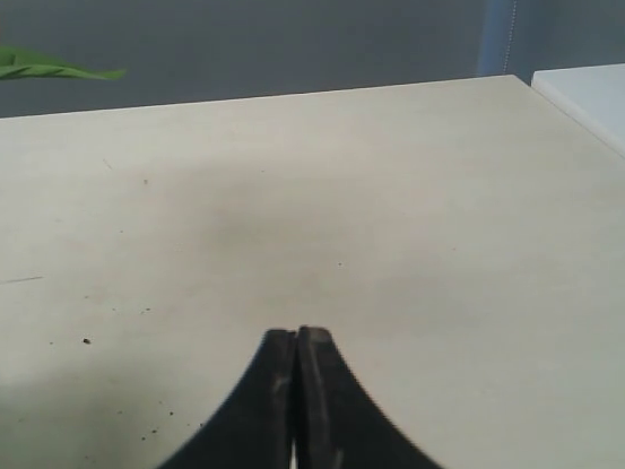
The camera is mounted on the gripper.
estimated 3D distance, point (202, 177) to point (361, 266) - 18.5 centimetres
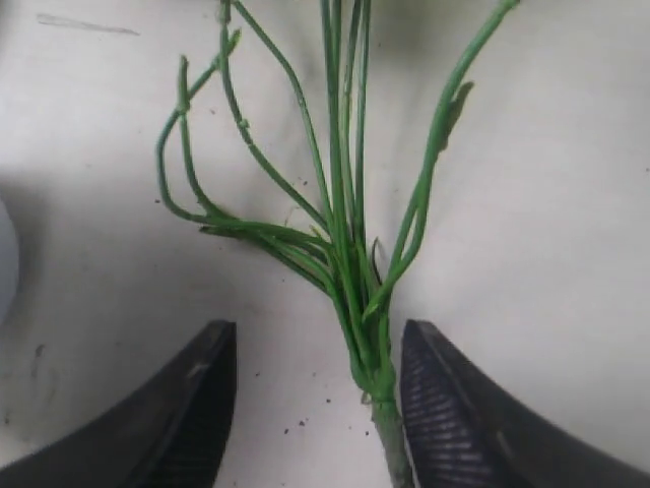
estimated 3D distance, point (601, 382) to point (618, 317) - 2.6 centimetres
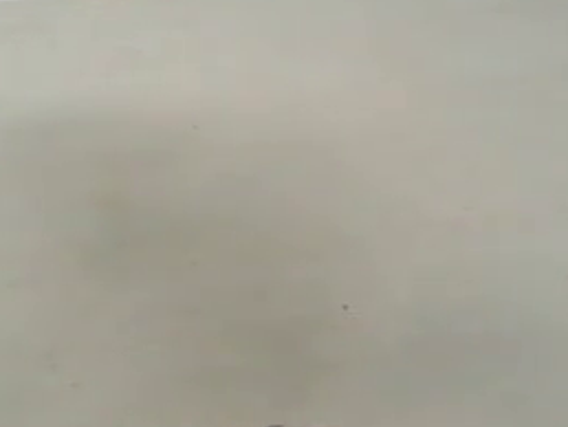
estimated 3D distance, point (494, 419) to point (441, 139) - 17.4 centimetres
